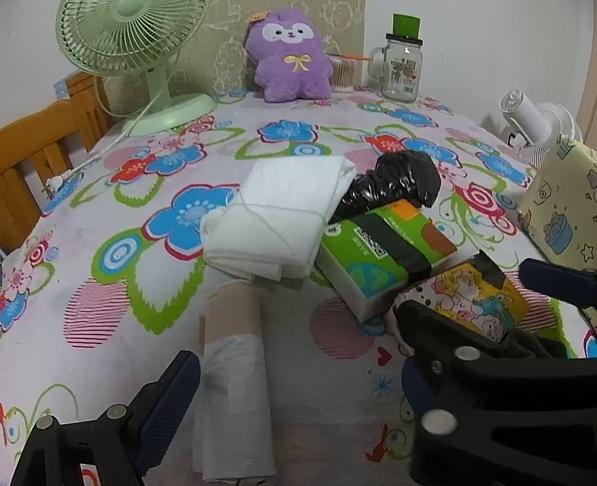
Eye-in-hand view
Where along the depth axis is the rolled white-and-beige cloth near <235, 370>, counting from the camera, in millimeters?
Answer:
Close to 107 mm.
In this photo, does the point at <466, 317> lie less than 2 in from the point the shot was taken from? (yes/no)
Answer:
No
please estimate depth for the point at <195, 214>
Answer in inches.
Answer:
8.3 in.
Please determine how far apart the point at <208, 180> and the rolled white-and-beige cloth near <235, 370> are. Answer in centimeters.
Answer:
approx 18.9 cm
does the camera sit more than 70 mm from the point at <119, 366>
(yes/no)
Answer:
Yes
